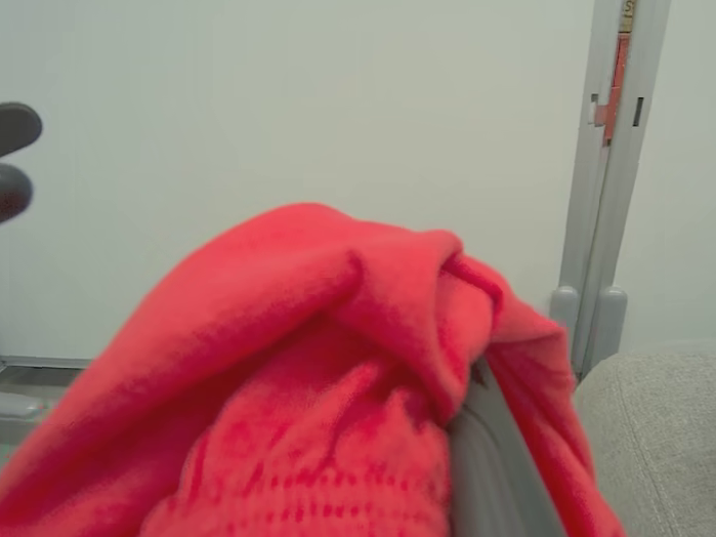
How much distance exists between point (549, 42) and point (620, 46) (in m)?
0.086

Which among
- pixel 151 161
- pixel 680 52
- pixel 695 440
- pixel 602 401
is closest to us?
pixel 695 440

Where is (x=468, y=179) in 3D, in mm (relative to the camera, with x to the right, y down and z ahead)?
(148, -118, 659)

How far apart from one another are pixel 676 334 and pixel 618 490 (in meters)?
0.497

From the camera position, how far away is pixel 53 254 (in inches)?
31.71

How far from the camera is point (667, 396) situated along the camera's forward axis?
347mm

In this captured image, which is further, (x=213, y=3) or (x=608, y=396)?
(x=213, y=3)

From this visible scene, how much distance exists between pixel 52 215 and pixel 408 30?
22.76 inches

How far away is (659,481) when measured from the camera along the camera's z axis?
0.971ft

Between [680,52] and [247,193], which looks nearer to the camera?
[680,52]

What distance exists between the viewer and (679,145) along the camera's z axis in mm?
596

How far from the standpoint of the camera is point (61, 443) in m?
0.075

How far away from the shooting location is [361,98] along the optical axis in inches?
25.02

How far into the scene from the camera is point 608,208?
64.7 cm

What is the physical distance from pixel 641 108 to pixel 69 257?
2.752 feet

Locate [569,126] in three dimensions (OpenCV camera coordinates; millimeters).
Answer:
(266, -179, 611)

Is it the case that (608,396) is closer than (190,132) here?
Yes

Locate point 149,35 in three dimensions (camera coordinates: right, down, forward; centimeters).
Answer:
(-25.8, -28.9, 64.1)

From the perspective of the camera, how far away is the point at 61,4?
63.8 cm

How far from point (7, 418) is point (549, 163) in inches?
34.09

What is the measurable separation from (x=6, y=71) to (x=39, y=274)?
30.5 cm

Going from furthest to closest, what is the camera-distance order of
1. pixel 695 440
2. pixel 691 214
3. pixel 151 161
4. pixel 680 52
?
pixel 151 161 → pixel 691 214 → pixel 680 52 → pixel 695 440

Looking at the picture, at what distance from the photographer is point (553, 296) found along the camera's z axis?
0.703 m
